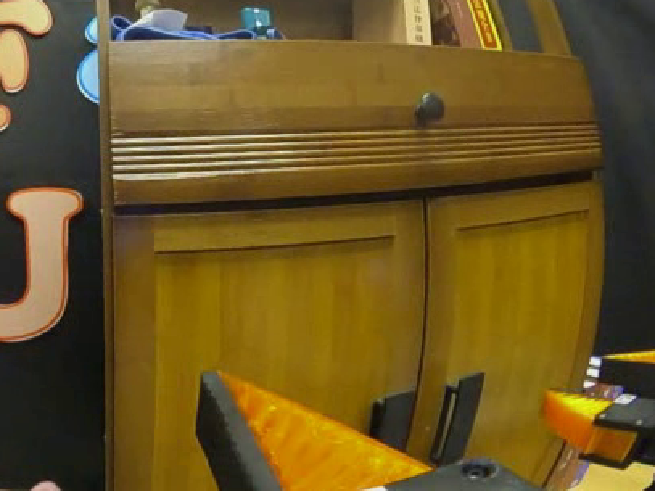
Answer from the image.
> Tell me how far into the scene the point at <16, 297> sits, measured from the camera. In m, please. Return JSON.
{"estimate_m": 0.771}
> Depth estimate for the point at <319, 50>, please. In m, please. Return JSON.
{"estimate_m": 0.441}
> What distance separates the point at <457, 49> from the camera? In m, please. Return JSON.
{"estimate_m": 0.502}
